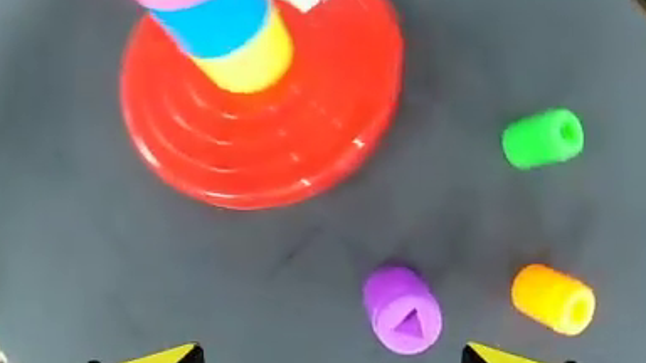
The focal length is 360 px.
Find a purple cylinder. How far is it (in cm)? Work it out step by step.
Position in the image: (401, 303)
Endpoints: (371, 320), (435, 298)
Size in pixels = √((435 − 371)² + (320 − 298)²) = 68 px
Actual size ≈ 3.1 cm
Depth = focal length × actual size ÷ size in pixels = 360 × 3.1 ÷ 68 = 16.4 cm
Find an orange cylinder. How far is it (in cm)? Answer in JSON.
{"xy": [550, 296], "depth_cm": 17.1}
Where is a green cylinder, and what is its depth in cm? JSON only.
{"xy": [550, 136], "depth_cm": 15.4}
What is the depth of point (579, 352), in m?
0.219
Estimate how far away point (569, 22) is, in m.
0.198
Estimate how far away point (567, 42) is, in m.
0.199
